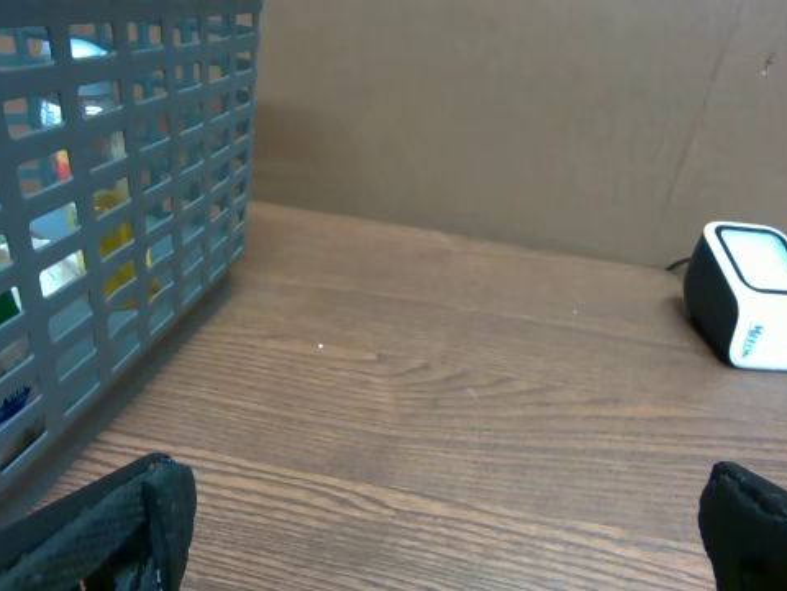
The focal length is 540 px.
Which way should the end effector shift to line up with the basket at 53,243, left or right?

Left

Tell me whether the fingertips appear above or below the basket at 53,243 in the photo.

Below

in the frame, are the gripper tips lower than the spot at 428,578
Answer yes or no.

No

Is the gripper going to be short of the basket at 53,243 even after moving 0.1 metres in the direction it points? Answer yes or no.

Yes

